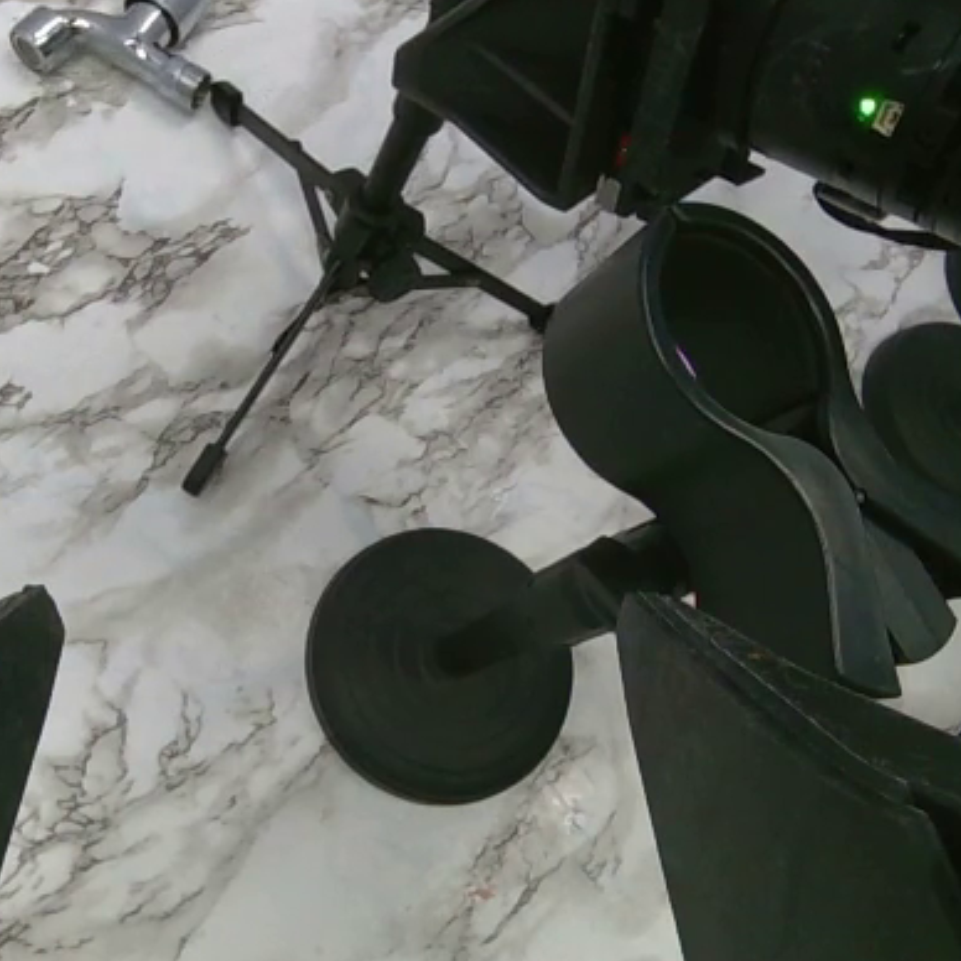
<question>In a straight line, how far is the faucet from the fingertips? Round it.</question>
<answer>37 centimetres</answer>
